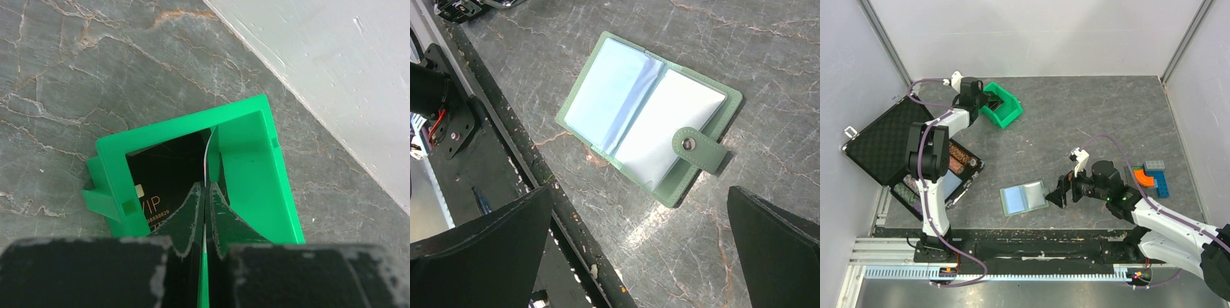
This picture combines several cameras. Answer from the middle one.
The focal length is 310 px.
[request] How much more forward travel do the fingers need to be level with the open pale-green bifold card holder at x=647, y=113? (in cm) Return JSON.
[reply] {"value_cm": 11.0}
